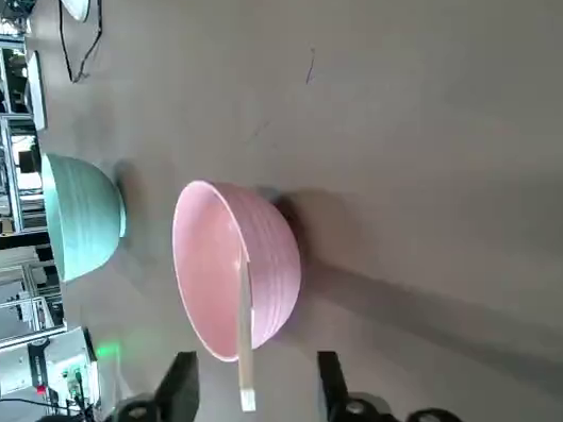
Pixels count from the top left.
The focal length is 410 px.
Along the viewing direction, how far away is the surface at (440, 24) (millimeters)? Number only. 178
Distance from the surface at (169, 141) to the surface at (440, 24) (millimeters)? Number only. 335
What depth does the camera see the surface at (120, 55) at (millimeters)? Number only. 571
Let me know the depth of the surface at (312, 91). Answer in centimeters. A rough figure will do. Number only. 25
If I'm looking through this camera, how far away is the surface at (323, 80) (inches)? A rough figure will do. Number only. 10
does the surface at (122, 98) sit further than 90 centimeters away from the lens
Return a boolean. false
